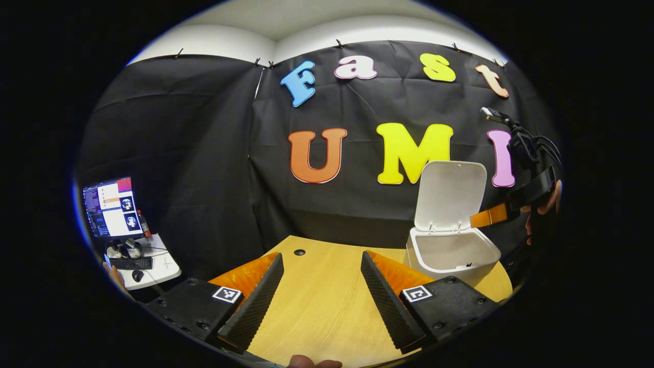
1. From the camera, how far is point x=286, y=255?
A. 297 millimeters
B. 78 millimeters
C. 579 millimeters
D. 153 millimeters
C.
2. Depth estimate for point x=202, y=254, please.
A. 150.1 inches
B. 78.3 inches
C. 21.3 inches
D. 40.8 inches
C.
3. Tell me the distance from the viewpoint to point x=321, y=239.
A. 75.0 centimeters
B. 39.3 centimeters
A.
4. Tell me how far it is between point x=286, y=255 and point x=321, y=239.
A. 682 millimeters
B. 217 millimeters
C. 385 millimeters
B.
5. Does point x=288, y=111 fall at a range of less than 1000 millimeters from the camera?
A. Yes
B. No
A.
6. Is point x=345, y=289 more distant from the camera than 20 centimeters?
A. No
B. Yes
B.
